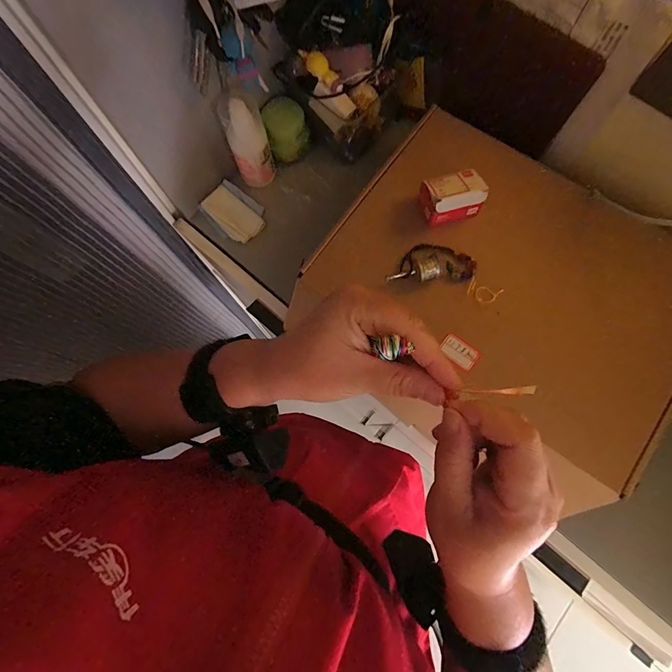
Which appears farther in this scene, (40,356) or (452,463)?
(40,356)

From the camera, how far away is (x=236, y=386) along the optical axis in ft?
0.826

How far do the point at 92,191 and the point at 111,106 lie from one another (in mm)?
95

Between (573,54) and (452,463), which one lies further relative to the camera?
(573,54)

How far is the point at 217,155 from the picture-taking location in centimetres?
44.9

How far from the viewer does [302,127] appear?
46.2 cm

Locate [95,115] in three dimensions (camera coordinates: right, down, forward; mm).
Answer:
(-228, -209, 343)

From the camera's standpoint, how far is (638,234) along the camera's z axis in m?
0.414

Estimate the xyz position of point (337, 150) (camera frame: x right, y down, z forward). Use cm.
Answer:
(0.2, -24.6, 48.0)

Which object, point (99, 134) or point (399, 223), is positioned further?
point (399, 223)

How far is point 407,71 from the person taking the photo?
443 mm

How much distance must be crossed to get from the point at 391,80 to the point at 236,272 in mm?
335

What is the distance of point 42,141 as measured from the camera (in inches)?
12.77

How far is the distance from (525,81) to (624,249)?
0.224m

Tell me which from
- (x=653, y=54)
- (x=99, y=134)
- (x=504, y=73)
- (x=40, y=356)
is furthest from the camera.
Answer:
(x=40, y=356)

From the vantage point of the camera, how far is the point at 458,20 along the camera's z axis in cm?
40.0

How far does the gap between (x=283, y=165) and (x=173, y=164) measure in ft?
0.450

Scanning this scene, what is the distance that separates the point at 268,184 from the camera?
0.494 meters

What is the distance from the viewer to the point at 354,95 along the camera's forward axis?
429mm

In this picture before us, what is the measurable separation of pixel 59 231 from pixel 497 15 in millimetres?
532

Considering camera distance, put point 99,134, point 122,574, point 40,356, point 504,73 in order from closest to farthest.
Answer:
point 122,574 < point 99,134 < point 504,73 < point 40,356

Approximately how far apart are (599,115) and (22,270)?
0.624m

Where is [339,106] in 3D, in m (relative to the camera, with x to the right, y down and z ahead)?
(0.004, -0.262, 0.413)
